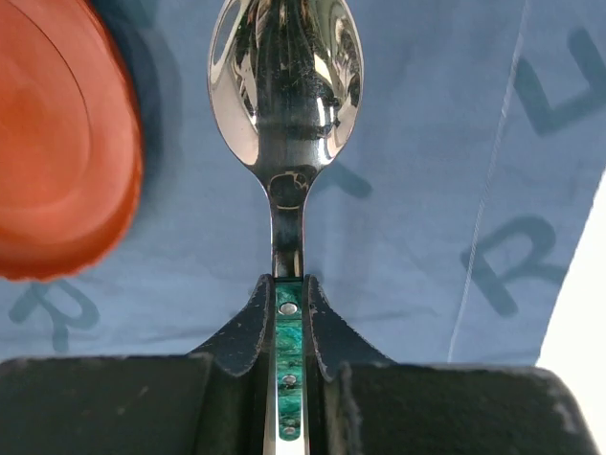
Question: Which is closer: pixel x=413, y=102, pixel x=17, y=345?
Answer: Pixel x=413, y=102 is in front.

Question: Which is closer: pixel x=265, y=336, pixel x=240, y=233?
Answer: Pixel x=265, y=336 is in front.

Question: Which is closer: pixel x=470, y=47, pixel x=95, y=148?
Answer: Pixel x=470, y=47 is in front.

